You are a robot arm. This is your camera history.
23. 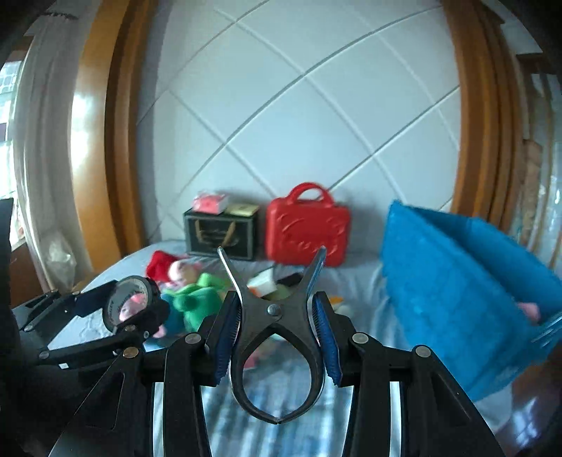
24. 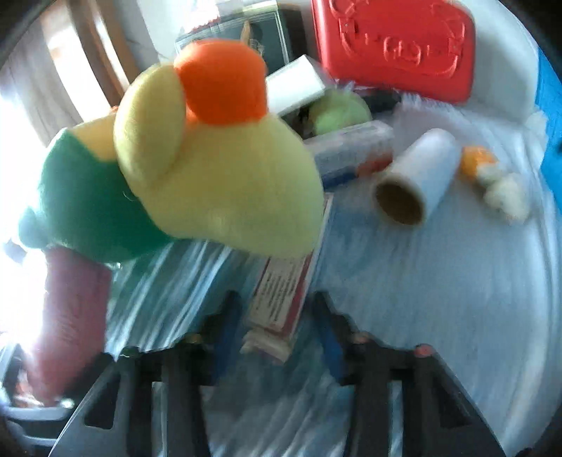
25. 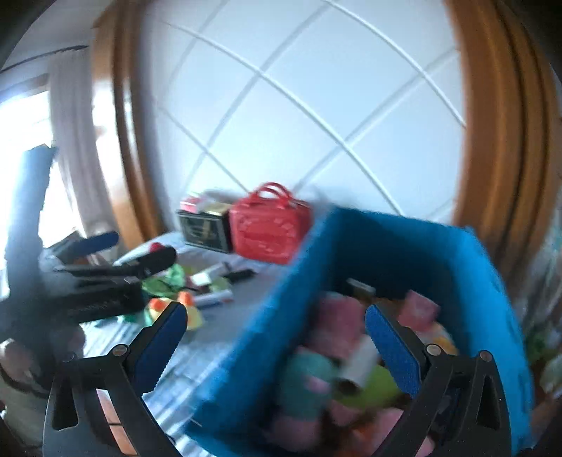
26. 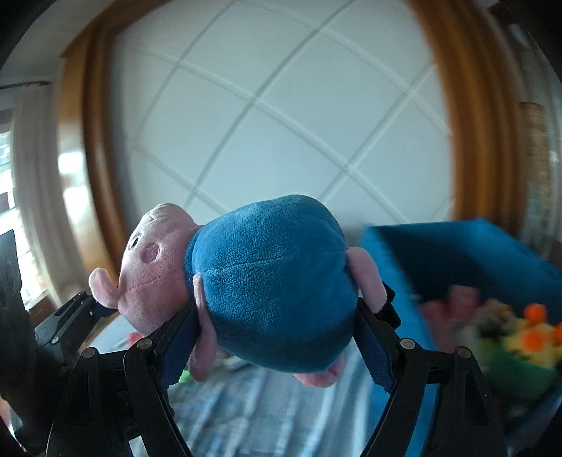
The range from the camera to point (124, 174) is 84.9 centimetres.
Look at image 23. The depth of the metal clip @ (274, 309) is 10.7 centimetres.
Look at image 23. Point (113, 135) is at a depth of 67.3 centimetres.
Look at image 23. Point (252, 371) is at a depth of 39.7 centimetres.
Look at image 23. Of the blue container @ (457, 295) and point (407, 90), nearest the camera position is the blue container @ (457, 295).
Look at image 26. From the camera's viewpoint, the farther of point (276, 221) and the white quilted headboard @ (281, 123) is the white quilted headboard @ (281, 123).
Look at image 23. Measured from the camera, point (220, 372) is 7.1 centimetres away.
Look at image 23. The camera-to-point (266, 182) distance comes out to 85.1 centimetres.
